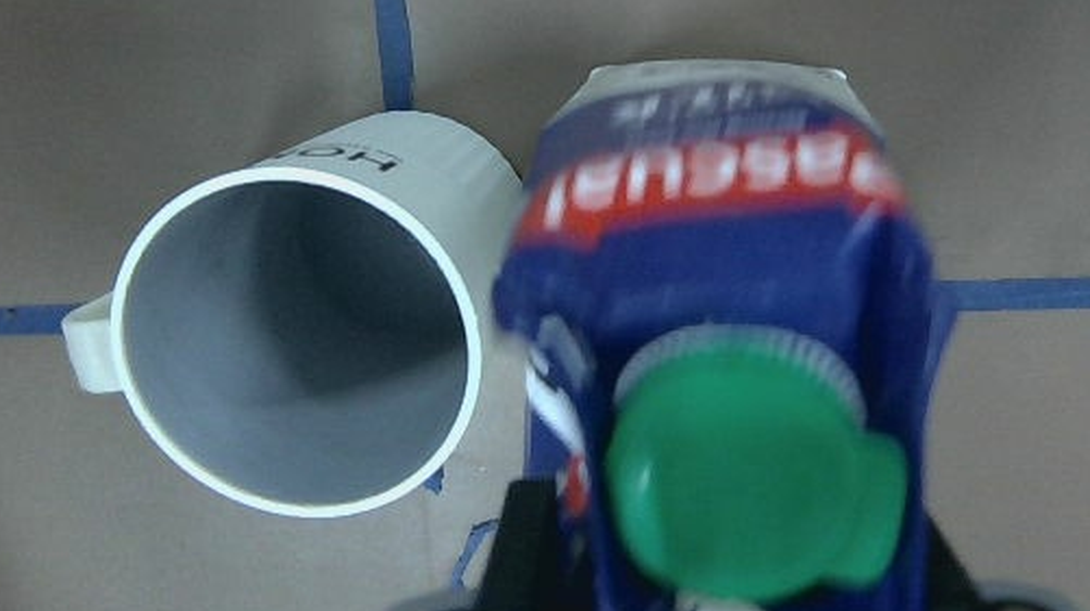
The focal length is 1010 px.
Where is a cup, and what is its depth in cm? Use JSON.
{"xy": [290, 327], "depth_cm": 29.6}
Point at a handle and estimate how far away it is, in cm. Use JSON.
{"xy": [88, 322], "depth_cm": 24.1}
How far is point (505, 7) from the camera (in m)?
0.299
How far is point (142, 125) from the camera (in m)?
0.316
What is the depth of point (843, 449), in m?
0.117
